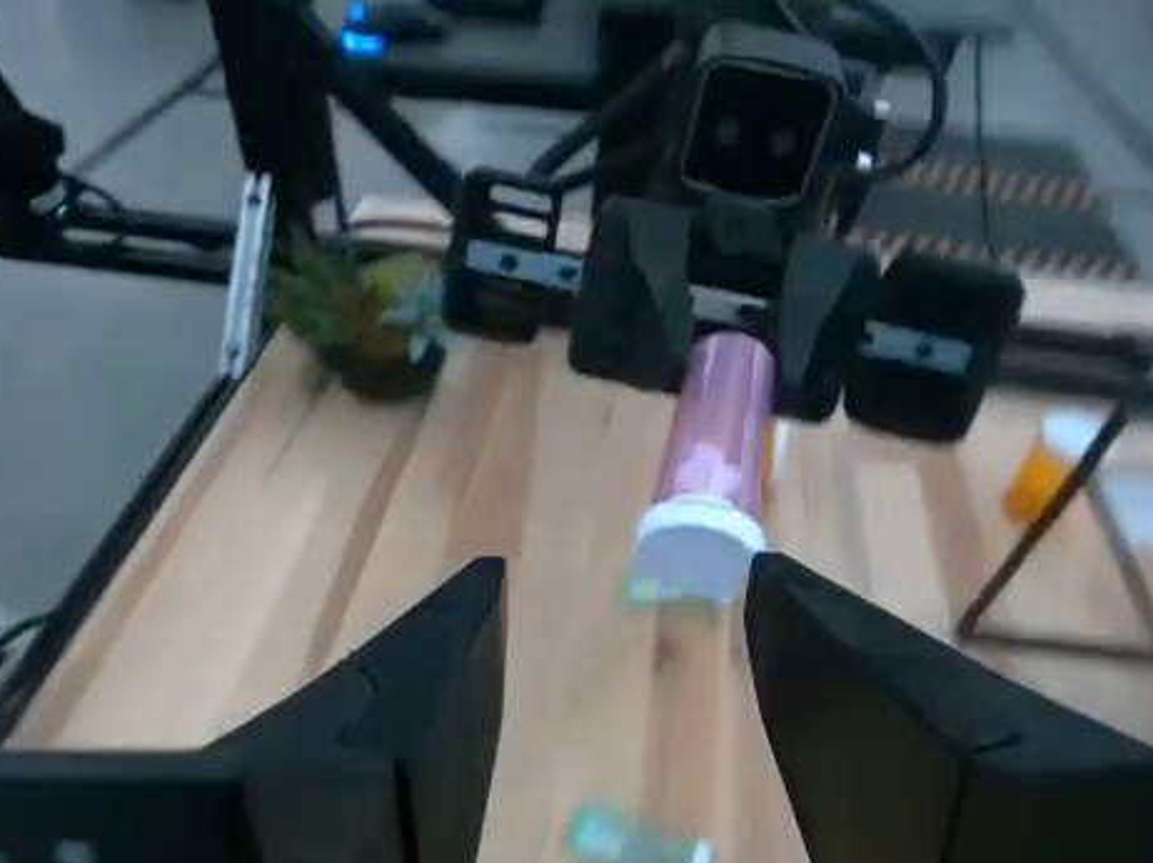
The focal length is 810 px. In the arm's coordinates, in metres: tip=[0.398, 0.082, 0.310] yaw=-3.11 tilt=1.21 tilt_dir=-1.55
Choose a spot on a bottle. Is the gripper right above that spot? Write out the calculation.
Bottle: pixel (720, 427)
Spot straight below the gripper: below the image
Gap right in the image ~ 0.026 m
Gap up in the image ~ 0.067 m
Image right, in the arm's axes = (cos(yaw), sin(yaw)) = (cos(-3.11), sin(-3.11)) = (-1.000, -0.032)
Image up, in the arm's axes = (-sin(yaw), cos(yaw)) = (0.032, -1.000)
Move = gap right * image right + gap up * image up = 0.026 * (-1.000, -0.032) + 0.067 * (0.032, -1.000) = (-0.024, -0.068) m
Target = tip + move = (0.398, 0.082) + (-0.024, -0.068) = (0.374, 0.014) m
Length of the move = sqrt((-0.024)**2 + (-0.068)**2) = 0.072 m
Lined up (within 0.02 m)? 0.072 >= 0.02, so no
